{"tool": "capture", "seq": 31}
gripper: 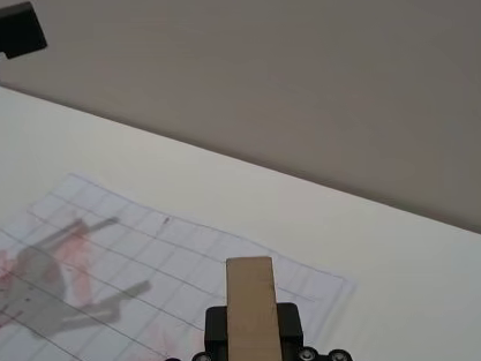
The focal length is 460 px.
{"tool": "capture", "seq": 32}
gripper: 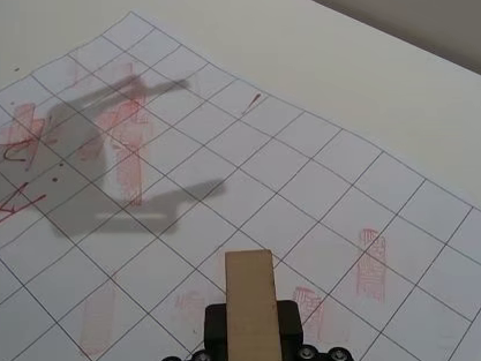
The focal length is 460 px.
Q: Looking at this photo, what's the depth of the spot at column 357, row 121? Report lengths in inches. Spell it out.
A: ten inches
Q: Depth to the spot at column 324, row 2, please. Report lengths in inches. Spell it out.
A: thirteen inches
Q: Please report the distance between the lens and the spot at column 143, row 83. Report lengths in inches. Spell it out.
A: ten inches
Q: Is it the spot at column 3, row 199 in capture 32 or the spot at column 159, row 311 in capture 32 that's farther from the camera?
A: the spot at column 3, row 199 in capture 32
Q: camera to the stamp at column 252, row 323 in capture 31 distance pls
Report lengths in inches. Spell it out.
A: six inches
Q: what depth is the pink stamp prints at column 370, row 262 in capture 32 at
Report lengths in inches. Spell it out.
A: eight inches
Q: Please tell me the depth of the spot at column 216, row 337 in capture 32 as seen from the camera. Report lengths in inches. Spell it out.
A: six inches
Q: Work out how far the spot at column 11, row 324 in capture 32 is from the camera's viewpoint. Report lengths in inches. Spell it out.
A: seven inches
